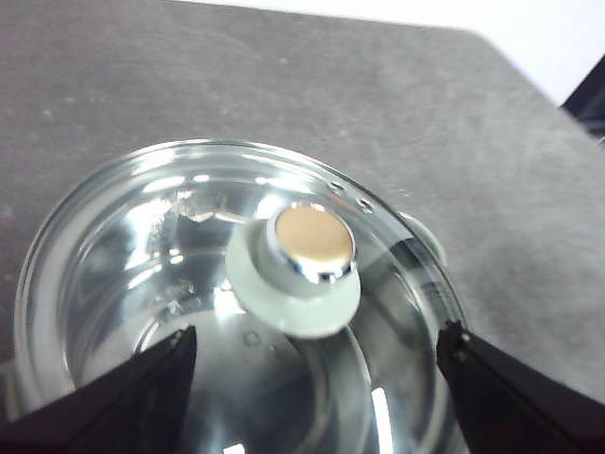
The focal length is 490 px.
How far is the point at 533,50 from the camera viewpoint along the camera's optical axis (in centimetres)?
116.3

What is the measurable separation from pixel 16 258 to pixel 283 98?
370 millimetres

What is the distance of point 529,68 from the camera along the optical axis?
1212mm

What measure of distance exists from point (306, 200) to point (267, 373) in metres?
0.128

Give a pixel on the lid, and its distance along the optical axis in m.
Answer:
(160, 261), 0.321 m

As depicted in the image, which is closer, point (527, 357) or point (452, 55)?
point (527, 357)

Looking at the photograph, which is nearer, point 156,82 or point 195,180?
point 195,180

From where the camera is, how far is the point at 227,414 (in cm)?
32.8

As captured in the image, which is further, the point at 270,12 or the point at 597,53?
the point at 597,53

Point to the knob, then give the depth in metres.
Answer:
(301, 263), 0.218 metres

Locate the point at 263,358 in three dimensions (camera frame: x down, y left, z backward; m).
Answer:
(0.097, 0.029, -0.360)

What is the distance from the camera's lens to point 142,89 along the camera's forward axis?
552 mm

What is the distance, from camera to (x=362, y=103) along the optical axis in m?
0.694

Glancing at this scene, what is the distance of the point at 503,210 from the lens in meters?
0.646

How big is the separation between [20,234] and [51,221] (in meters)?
0.173

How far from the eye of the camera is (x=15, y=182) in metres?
0.422

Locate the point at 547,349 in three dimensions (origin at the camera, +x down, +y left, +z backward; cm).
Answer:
(12.8, -25.6, -50.7)

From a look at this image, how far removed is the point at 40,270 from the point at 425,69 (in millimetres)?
742

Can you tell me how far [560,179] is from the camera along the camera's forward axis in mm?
755
